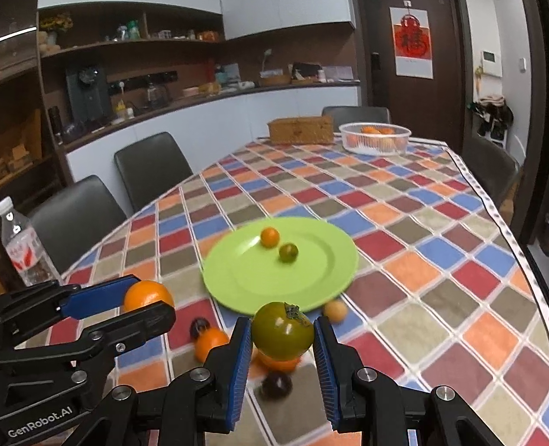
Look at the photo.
Operator: Quick one: depth of the spot at (72,358)?
1. 75 mm
2. 31 mm
3. 48 mm
Robot: 1. 75 mm
Operator: Camera-to-spot at (263,107) range?
1. 2053 mm
2. 4388 mm
Robot: 1. 2053 mm
Operator: Measure how far the spot at (430,311) and the spot at (264,135) are from each other.
1. 2096 mm
2. 3904 mm
Robot: 1. 2096 mm
Operator: Which is farther from the spot the photo was taken from, the spot at (430,311) or the spot at (263,48)?
1. the spot at (430,311)
2. the spot at (263,48)
Robot: 2. the spot at (263,48)
